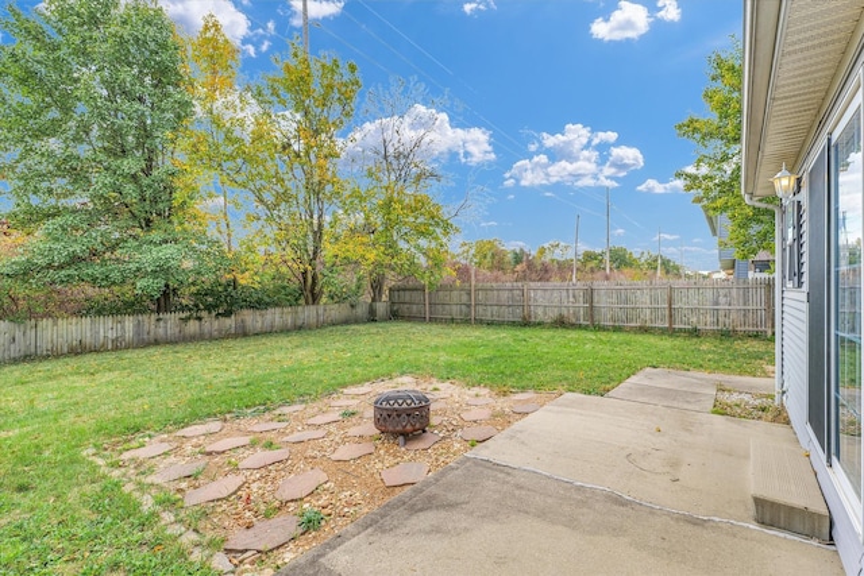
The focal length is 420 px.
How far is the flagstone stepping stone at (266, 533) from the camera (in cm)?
210.7
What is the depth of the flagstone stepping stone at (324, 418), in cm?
391.8
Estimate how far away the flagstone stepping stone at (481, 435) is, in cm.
344.3
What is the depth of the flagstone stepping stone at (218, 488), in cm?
258.4
